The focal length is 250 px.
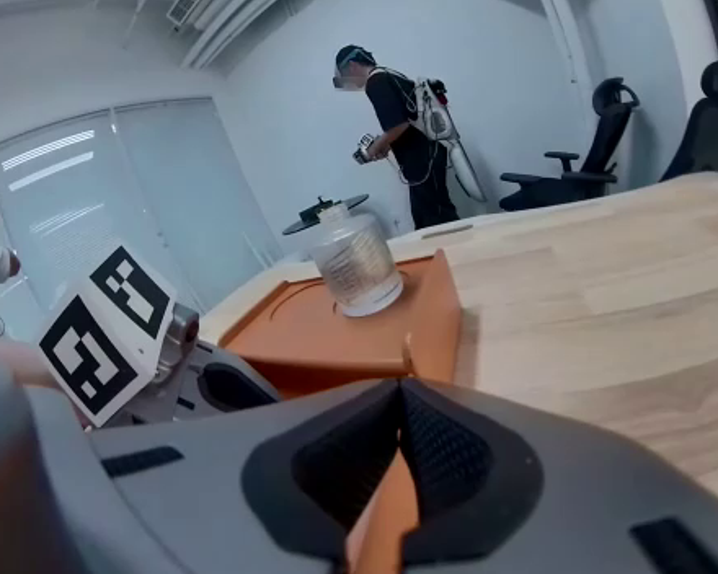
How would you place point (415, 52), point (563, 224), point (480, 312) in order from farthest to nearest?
point (415, 52), point (563, 224), point (480, 312)

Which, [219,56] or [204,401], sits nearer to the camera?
[204,401]

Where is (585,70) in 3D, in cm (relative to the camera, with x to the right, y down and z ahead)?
(116.2, -113.1, 66.5)

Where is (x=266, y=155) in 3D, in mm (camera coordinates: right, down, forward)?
(-968, -1293, 2249)

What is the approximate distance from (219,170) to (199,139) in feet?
1.20

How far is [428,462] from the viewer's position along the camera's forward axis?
0.08m

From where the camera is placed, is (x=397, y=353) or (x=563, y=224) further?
(x=563, y=224)

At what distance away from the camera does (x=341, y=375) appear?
177mm

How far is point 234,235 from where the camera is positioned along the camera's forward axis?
2333 mm

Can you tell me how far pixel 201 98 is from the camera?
191.5cm

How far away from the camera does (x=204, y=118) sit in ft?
6.52

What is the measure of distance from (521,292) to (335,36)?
241.0cm

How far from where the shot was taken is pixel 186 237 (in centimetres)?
196.6

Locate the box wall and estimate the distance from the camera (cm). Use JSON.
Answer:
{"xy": [363, 330], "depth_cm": 20.1}

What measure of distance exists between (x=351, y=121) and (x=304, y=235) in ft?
4.15

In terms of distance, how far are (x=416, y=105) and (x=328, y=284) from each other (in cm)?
129.1

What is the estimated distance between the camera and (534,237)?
326 mm

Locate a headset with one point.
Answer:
(348, 79)

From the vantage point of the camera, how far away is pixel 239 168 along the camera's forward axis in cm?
235.5
